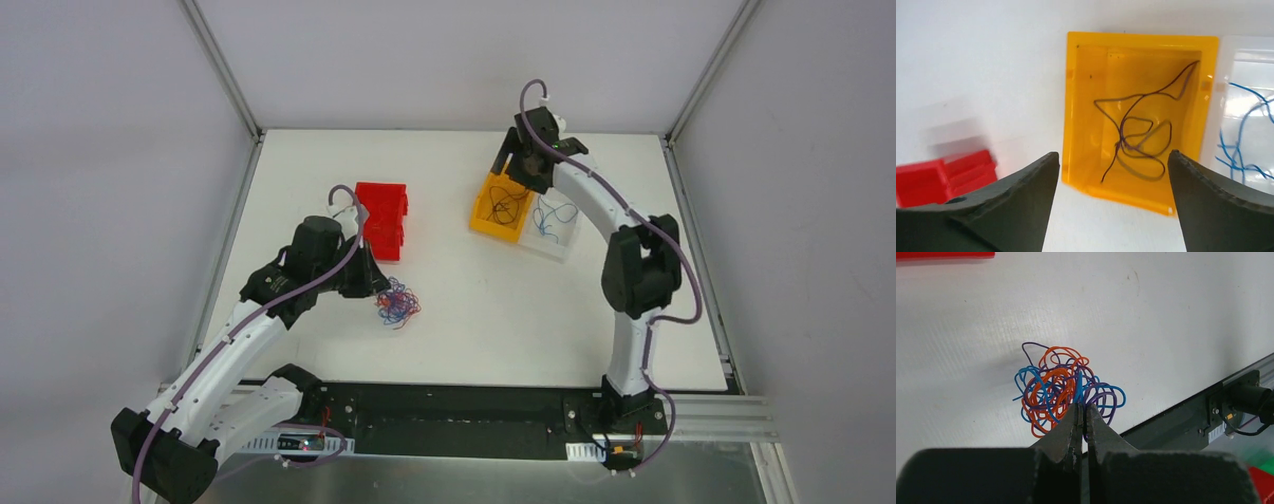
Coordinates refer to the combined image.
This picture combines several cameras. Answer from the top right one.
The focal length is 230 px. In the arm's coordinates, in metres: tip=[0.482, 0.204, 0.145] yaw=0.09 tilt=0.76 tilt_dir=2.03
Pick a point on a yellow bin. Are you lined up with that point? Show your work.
Yellow bin: pixel (1139, 36)
Going straight down, the gripper lands at: (1147, 121)
Gap right in the picture ≈ 0.006 m, after correcting for the viewing angle (in raw pixels, the point is left of the landing spot)
Gap up in the picture ≈ 0.079 m
Picture right, in the arm's axes = (cos(yaw), sin(yaw)) = (cos(0.09), sin(0.09)) = (0.996, 0.090)
Picture up, in the arm's axes = (-sin(yaw), cos(yaw)) = (-0.090, 0.996)
Move = gap right × picture right + gap up × picture up = 0.006 × (0.996, 0.090) + 0.079 × (-0.090, 0.996) = (-0.001, 0.079) m
Target = tip + move = (0.482, 0.204) + (-0.001, 0.079) = (0.481, 0.283) m
Length of the move = √((-0.001)² + 0.079²) = 0.079 m
Lined up (within 0.02 m)? 0.079 ≥ 0.02, so no
